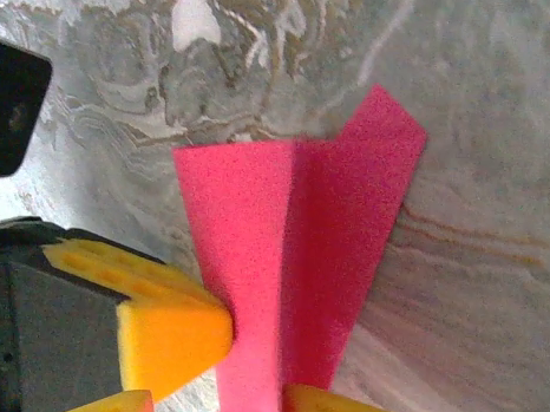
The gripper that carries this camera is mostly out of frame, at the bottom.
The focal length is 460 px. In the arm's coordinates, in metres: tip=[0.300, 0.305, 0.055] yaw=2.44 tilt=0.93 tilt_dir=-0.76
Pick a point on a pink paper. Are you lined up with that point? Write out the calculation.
Pink paper: at (290, 218)
Where the gripper would land if lowered straight down: (338, 339)
Error right in the picture: about -0.018 m
Error up in the picture: about 0.027 m
Picture right, in the arm's axes = (cos(yaw), sin(yaw)) = (cos(2.44), sin(2.44)) = (-0.764, 0.645)
Picture up, in the arm's axes = (-sin(yaw), cos(yaw)) = (-0.645, -0.764)
Move = error right * picture right + error up * picture up = -0.018 * (-0.764, 0.645) + 0.027 * (-0.645, -0.764) = (-0.004, -0.032) m
Goal = tip + move = (0.300, 0.305) + (-0.004, -0.032) = (0.296, 0.273) m
Length of the move = sqrt((-0.004)^2 + (-0.032)^2) = 0.032 m
Lined up (within 0.02 m)? 0.032 >= 0.02, so no
